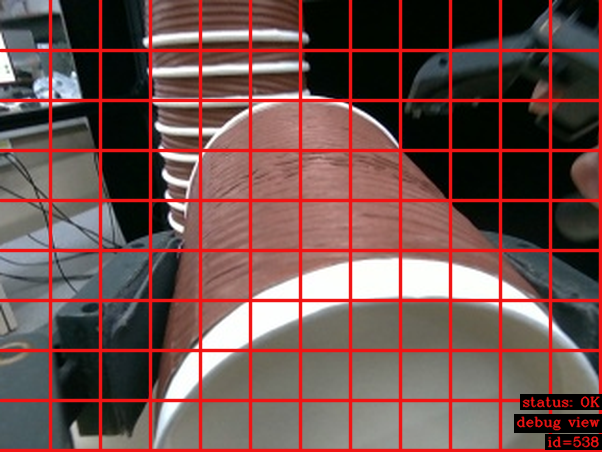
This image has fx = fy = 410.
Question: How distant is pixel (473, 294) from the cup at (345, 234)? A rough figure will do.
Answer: 2 cm

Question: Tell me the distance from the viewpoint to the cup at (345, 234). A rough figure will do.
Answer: 6 cm

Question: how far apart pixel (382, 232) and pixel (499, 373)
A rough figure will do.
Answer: 3 cm

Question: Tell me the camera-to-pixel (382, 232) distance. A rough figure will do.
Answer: 6 cm

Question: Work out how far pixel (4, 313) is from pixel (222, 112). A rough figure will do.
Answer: 166 cm

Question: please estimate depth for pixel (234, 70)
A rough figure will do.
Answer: 19 cm

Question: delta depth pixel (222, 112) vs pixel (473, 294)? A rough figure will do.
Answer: 15 cm

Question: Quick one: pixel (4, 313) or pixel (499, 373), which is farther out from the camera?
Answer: Pixel (4, 313)

